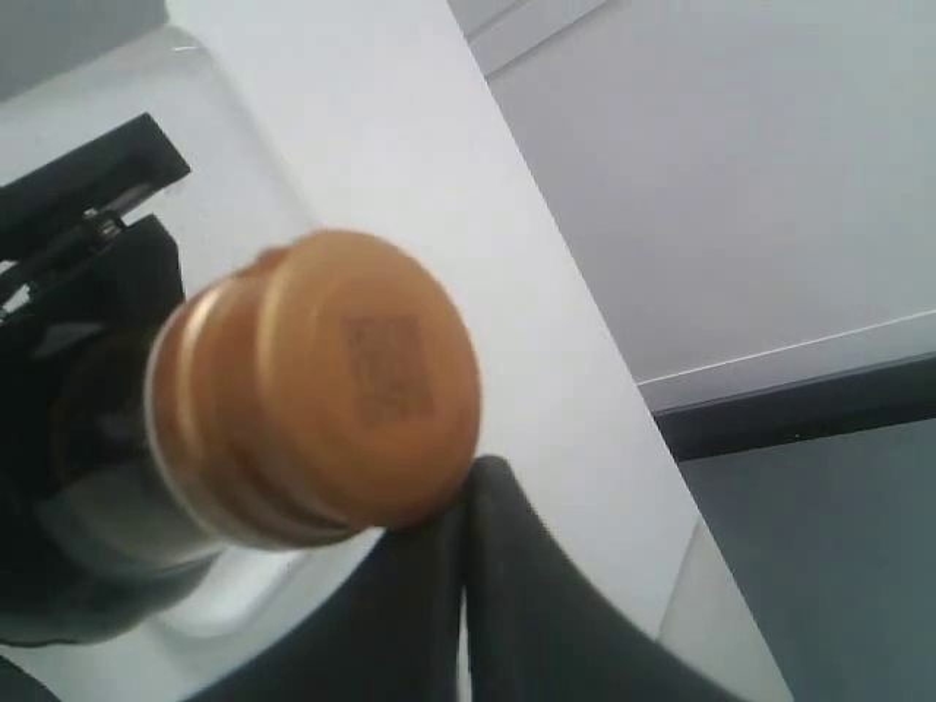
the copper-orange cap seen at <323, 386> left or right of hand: left
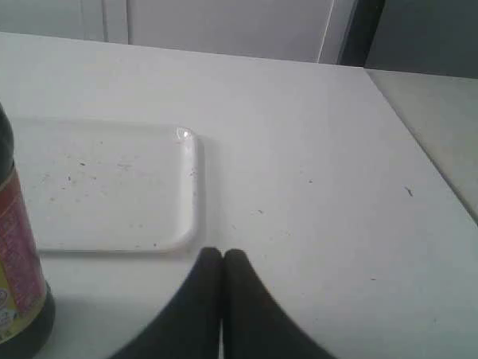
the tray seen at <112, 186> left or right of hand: left
